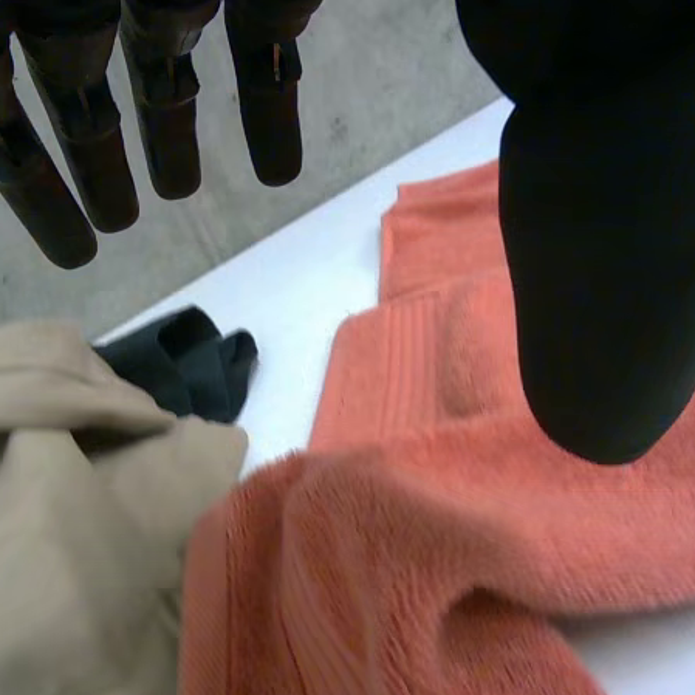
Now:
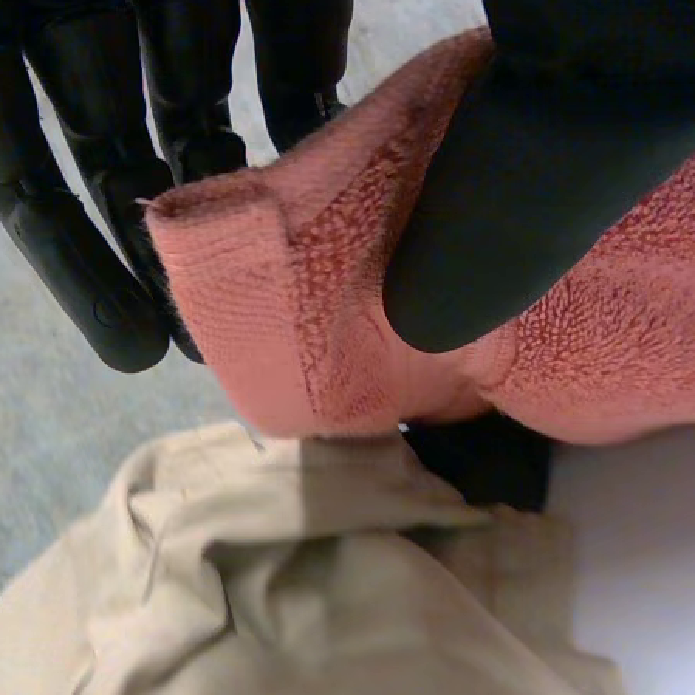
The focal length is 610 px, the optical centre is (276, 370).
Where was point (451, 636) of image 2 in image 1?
[72, 514]
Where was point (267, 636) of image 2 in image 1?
out of view
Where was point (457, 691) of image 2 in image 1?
[55, 556]
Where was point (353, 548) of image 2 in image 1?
[15, 443]
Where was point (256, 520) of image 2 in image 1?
out of view
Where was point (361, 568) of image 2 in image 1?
[15, 465]
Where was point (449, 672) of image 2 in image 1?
[55, 542]
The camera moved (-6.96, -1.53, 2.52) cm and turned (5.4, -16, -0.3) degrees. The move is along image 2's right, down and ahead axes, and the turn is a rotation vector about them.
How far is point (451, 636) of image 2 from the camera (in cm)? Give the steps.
Same point in image 1: (72, 514)
Lens distortion: small
Corrected for the turn = (72, 514) rotated by (-5.4, 16, 0.3) degrees = (246, 567)
Disparity in x = 246 − 451 = -205 px
Pixels from centre = 246 − 276 = -30 px
Depth = (focal length × move right − pixels from centre × move ahead) ÷ disparity = (610 × (-6.96) − (-30) × 2.52) ÷ (-205) = (-4245.6 − (-75.6)) ÷ (-205) = -4170 ÷ (-205) = 20.3 cm
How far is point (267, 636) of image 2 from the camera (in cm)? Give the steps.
Same point in image 1: out of view, so can't triangulate
Depth ≈ 24.3 cm
